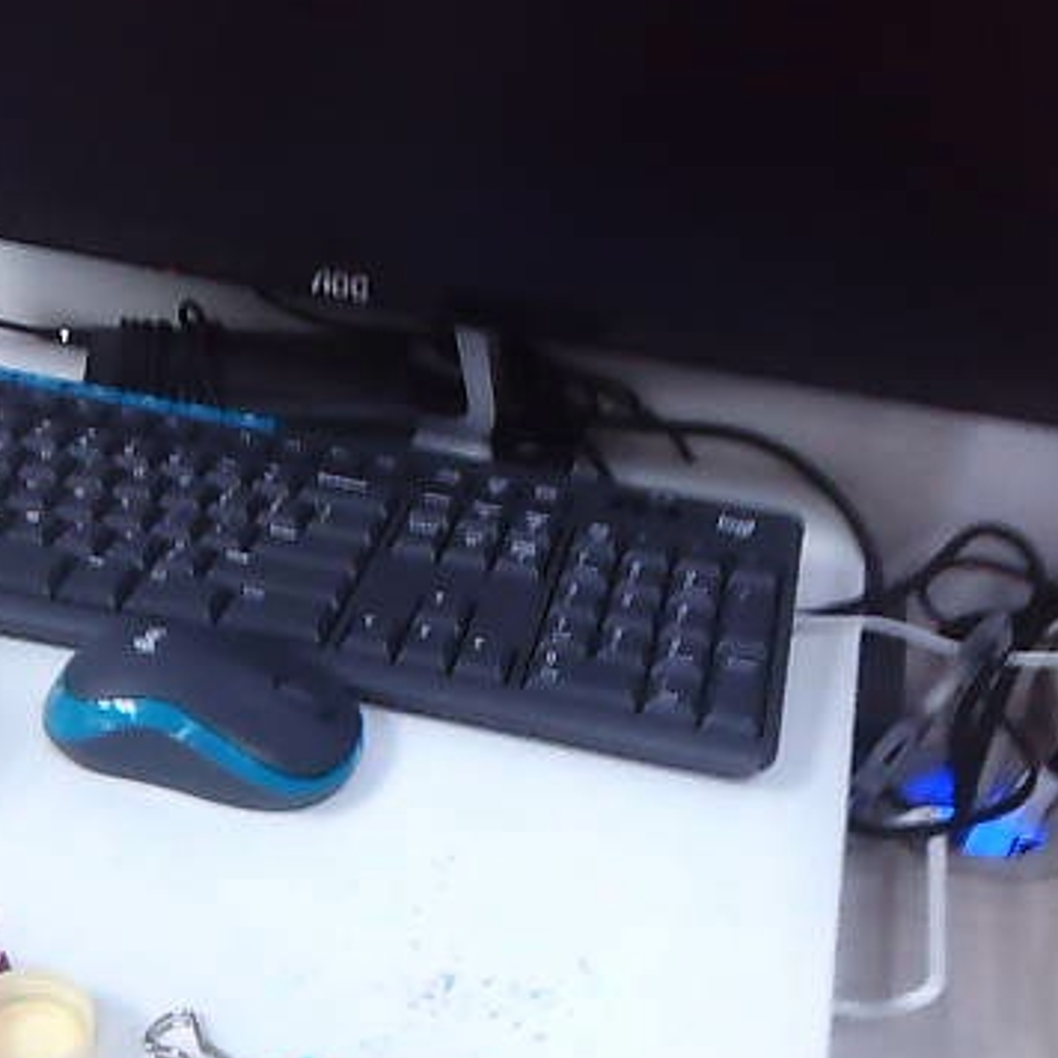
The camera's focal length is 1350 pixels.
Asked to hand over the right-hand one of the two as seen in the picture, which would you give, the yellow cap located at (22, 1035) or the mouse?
The mouse

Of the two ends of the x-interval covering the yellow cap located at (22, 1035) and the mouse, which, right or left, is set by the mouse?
Right

